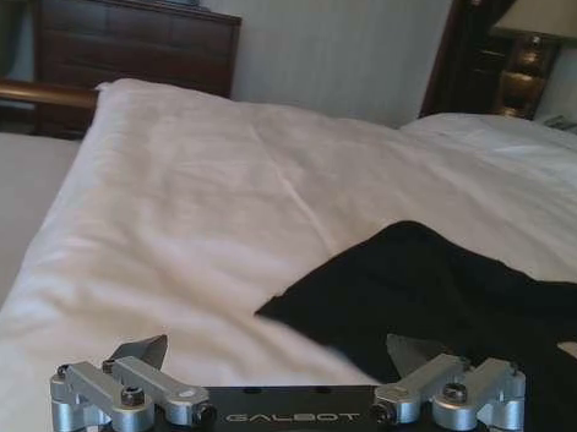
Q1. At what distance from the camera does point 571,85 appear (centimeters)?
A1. It's roughly 255.0 cm from the lens.

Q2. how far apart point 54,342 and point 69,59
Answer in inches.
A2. Close to 109.5 in.

